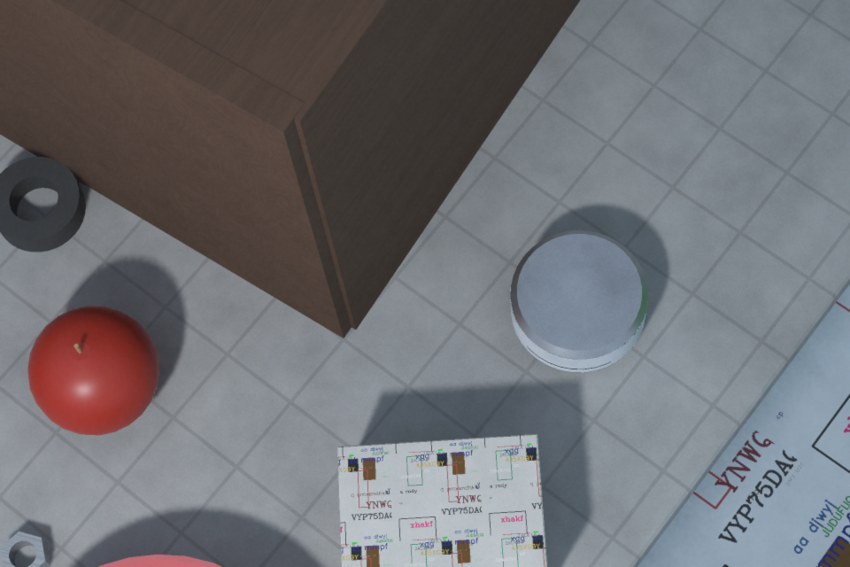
> What depth would a depth sensor at the camera report for the can at x=578, y=301, in centimetres? Reply in plain English.
The can at x=578, y=301 sits 111.3 centimeters from the camera.
> What depth would a depth sensor at the camera report for the nut at x=22, y=542, in centimetres? Reply in plain English.
The nut at x=22, y=542 sits 110.4 centimeters from the camera.
> What depth would a depth sensor at the camera report for the spot at x=26, y=118, in centimetres? Reply in plain English.
The spot at x=26, y=118 sits 113.6 centimeters from the camera.
> What depth would a depth sensor at the camera report for the spot at x=36, y=425, in centimetres? Reply in plain English.
The spot at x=36, y=425 sits 114.0 centimeters from the camera.
> What depth would a depth sensor at the camera report for the spot at x=48, y=92, in centimetres? Reply in plain English.
The spot at x=48, y=92 sits 105.3 centimeters from the camera.
> What depth would a depth sensor at the camera report for the spot at x=297, y=11, in centimetres? Reply in plain English.
The spot at x=297, y=11 sits 89.2 centimeters from the camera.
> I want to know how far the spot at x=395, y=548 is from the camera. I need it in centimetres. Reply in plain English.
From the viewpoint of this photo, the spot at x=395, y=548 is 103.7 centimeters away.
